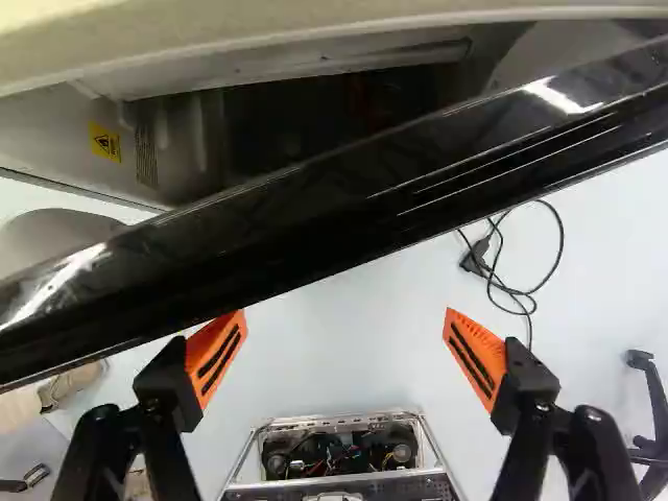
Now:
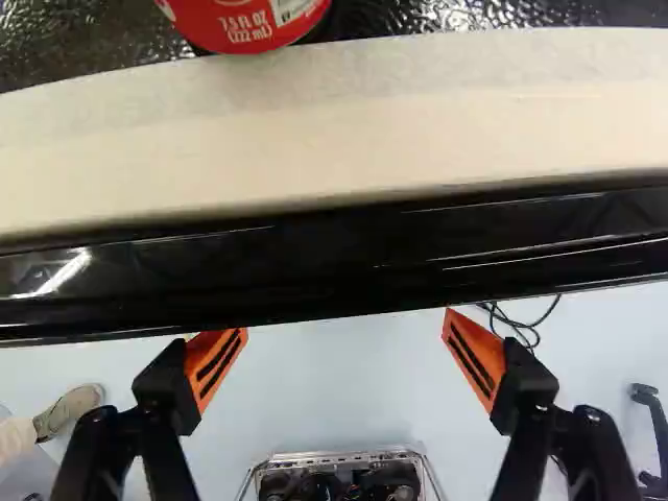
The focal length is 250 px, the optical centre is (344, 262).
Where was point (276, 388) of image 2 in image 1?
[276, 356]
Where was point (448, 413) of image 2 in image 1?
[445, 379]
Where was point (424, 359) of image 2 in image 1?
[422, 326]
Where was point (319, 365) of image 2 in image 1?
[319, 333]
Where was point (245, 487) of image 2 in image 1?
[247, 451]
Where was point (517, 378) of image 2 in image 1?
on the gripper
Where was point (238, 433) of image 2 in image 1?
[240, 399]
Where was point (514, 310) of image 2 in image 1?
[512, 277]
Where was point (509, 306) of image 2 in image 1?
[508, 273]
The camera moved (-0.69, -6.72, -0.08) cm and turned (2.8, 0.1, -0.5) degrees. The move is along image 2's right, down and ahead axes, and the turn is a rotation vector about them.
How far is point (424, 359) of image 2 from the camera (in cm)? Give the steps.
Same point in image 1: (422, 326)
Lens distortion: small
Without the rotation = (422, 326) rotated by (-2.8, -0.1, 0.5) degrees = (422, 340)
Shift in y = 340 - 359 = -19 px
Pixels from centre = 340 - 262 = 78 px
Depth = (focal length * move down - pixels from centre * move ahead) / shift = (250 * (-6.72) - 78 * (-0.08)) / (-19) = (-1680 - (-6.24)) / (-19) = -1673.76 / (-19) = 88.1 cm
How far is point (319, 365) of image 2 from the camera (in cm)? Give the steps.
Same point in image 1: (319, 333)
Lens distortion: small
Without the rotation = (319, 333) rotated by (-2.8, -0.1, 0.5) degrees = (317, 346)
Shift in y = 346 - 365 = -19 px
Pixels from centre = 346 - 262 = 84 px
Depth = (focal length * move down - pixels from centre * move ahead) / shift = (250 * (-6.72) - 84 * (-0.08)) / (-19) = (-1680 - (-6.72)) / (-19) = -1673.28 / (-19) = 88.1 cm
